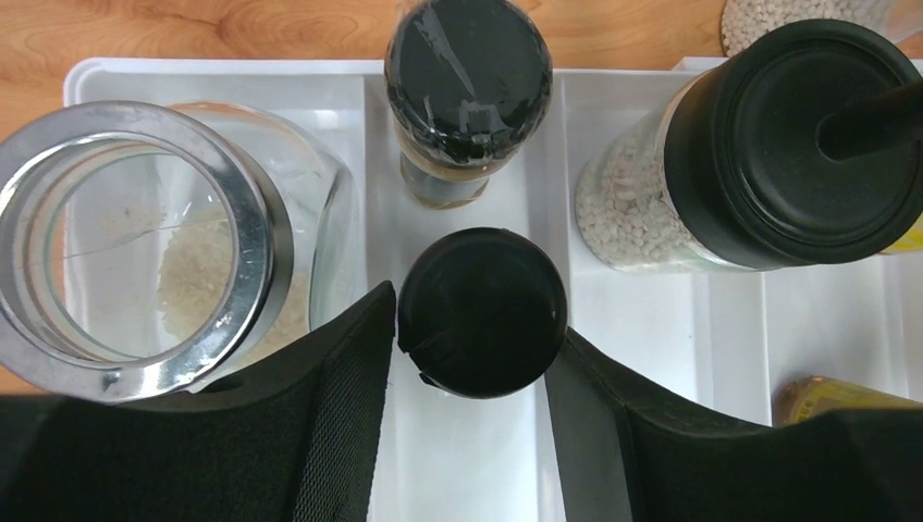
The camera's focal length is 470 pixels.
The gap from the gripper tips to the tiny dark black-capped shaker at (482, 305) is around 0.029 meters.
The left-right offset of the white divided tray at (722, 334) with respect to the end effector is 0.117 meters to the right.
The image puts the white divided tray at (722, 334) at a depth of 0.217 meters.
